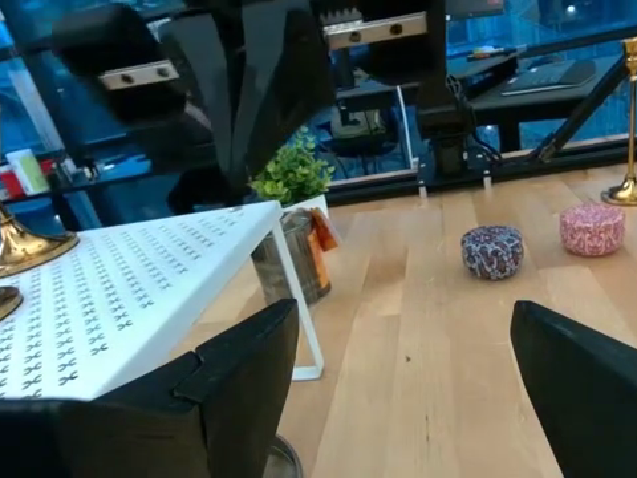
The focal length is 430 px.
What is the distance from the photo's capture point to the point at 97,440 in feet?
0.135

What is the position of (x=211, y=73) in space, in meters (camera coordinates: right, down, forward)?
(-0.047, -0.073, 0.197)

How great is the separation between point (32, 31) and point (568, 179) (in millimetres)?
4321

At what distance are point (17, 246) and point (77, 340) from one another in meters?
0.166

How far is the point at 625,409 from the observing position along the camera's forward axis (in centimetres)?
6.1

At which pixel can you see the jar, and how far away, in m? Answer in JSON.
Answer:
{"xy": [315, 260], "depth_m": 0.481}

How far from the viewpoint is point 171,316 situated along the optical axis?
193mm

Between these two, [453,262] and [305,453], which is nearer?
[305,453]

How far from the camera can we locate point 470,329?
1.229 feet

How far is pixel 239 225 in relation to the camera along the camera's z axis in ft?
0.953

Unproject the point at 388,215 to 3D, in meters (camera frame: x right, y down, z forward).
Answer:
(0.114, -0.038, 0.692)

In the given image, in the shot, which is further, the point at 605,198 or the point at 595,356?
the point at 605,198

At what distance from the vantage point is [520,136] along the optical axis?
41.48 inches

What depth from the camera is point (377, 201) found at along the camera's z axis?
2.526ft

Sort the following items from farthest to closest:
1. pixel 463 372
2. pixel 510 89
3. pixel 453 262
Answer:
pixel 510 89
pixel 453 262
pixel 463 372

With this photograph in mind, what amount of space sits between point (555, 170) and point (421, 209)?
0.788ft

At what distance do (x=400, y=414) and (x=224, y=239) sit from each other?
0.583ft

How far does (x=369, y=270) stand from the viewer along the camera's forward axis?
20.83 inches
